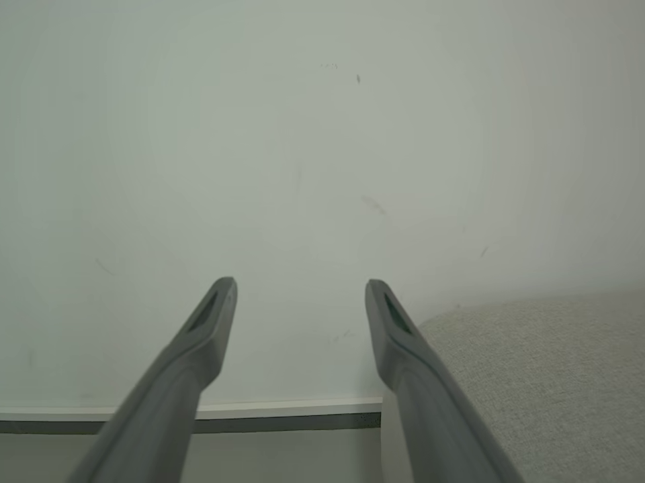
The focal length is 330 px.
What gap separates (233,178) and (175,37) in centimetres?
17.7

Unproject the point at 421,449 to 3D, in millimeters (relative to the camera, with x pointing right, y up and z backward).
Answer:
(20, -41, -62)

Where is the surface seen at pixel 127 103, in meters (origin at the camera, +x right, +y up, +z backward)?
(-0.251, 0.178, -0.419)

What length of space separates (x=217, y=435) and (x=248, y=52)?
649 millimetres

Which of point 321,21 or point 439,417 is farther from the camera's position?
point 321,21

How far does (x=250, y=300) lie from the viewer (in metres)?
0.515

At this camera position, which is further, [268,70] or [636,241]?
[636,241]

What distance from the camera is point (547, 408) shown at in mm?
235

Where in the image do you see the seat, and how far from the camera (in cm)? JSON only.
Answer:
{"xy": [582, 376], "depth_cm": 25.0}

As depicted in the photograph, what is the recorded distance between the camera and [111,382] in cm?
56.6

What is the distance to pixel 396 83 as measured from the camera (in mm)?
421

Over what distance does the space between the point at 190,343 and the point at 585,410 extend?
0.918 feet

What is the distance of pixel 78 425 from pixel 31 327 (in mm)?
234

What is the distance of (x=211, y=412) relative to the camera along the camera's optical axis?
57.9 centimetres

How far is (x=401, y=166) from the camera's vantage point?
0.455m

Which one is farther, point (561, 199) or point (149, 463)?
point (561, 199)

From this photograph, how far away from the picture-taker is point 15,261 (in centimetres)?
48.2

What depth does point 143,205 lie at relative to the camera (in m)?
0.461
